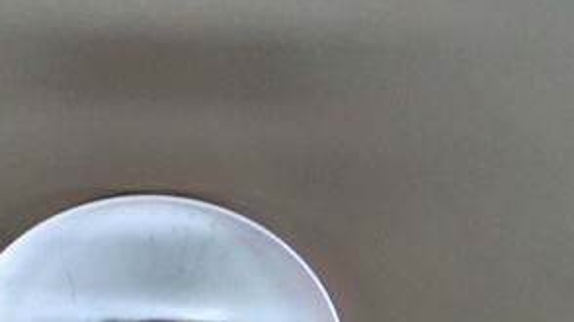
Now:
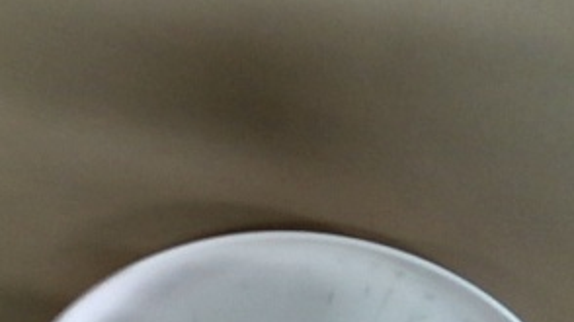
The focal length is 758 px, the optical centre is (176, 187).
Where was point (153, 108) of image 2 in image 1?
[15, 136]
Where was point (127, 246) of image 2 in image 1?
[16, 230]
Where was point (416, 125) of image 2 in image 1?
[182, 119]
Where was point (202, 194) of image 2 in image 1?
[57, 186]
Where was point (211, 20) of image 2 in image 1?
[41, 74]
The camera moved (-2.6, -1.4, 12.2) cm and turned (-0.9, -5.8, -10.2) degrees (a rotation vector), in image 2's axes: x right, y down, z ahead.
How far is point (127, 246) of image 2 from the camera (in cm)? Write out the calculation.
Same point in image 1: (16, 230)
Lens distortion: small
Without the rotation = (16, 230) rotated by (0.9, 5.8, 10.2) degrees = (90, 196)
Parallax in y = 196 - 246 = -50 px
Pixels from centre = 196 - 187 = 9 px
Depth = (focal length * move down - pixels from centre * move ahead) / parallax = (758 * (-1.4) - 9 * 12.2) / (-50) = (-1061.2 - 109.8) / (-50) = -1171 / (-50) = 23.4 cm
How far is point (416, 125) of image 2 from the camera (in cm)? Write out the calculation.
Same point in image 1: (182, 119)
Lens distortion: small
Without the rotation = (182, 119) rotated by (0.9, 5.8, 10.2) degrees = (272, 116)
Parallax in x = 272 - 416 = -144 px
Pixels from centre = 272 - 176 = 96 px
Depth = (focal length * move right - pixels from centre * move ahead) / parallax = (758 * (-2.6) - 96 * 12.2) / (-144) = (-1970.8 - 1171.2) / (-144) = -3142 / (-144) = 21.8 cm
